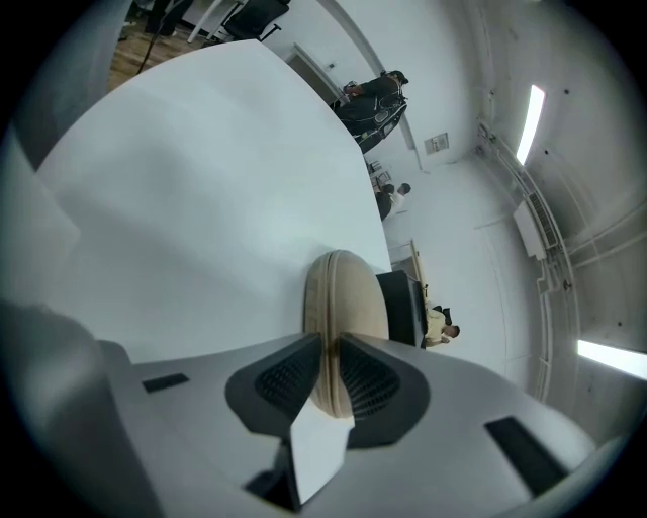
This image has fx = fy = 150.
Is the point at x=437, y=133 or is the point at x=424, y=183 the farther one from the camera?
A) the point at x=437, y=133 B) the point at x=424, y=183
B
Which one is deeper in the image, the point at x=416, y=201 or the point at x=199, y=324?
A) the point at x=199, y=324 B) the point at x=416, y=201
B
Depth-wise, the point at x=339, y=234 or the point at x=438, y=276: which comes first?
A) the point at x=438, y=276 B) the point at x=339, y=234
B
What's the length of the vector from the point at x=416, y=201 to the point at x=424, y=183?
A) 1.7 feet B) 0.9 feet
A
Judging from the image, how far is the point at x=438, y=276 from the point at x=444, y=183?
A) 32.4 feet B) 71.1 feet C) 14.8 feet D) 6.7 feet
D
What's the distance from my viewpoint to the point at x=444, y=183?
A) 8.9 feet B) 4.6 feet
A
